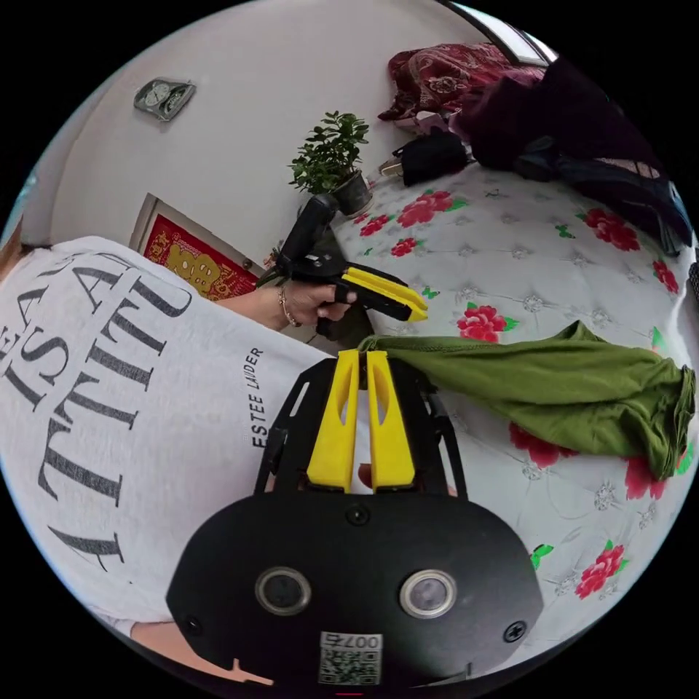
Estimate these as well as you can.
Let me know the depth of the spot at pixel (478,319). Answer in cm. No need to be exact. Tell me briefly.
I'd say 38 cm.
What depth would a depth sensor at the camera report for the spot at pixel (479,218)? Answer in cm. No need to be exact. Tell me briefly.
It's 48 cm away.
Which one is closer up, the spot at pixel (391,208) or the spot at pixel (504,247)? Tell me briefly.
That would be the spot at pixel (504,247).
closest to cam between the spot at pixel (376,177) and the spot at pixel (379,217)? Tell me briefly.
I'd say the spot at pixel (379,217).
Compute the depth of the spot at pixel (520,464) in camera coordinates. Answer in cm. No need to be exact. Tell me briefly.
Estimated at 23 cm.
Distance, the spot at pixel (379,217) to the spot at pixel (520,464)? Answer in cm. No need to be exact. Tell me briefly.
Around 106 cm.
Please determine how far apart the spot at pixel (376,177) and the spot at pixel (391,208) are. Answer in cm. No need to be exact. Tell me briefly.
Best guess: 58 cm.
